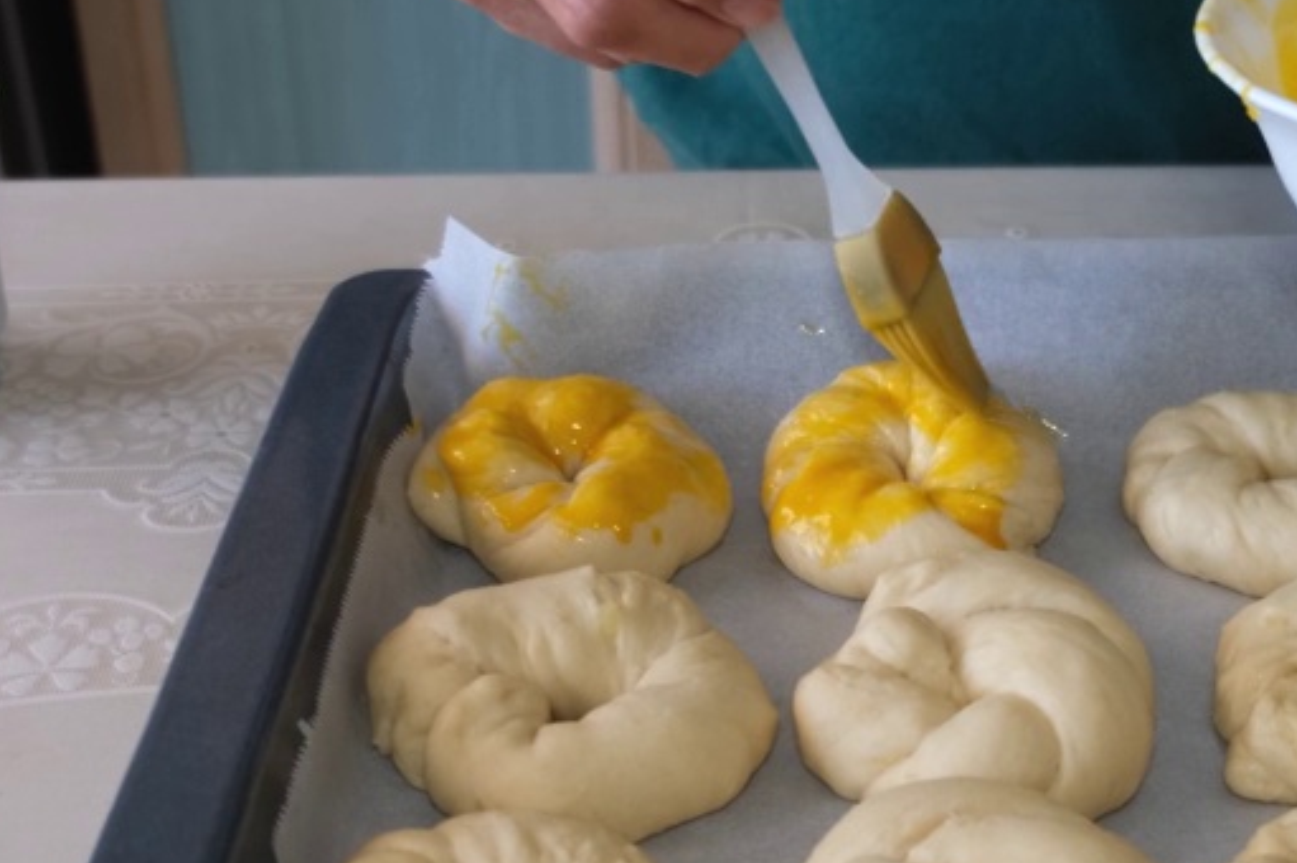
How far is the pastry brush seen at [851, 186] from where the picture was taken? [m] 0.682 m from the camera.
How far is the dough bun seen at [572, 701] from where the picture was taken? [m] 0.658 m from the camera.
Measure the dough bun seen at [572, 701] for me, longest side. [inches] Roughly 3.3 in at its longest.
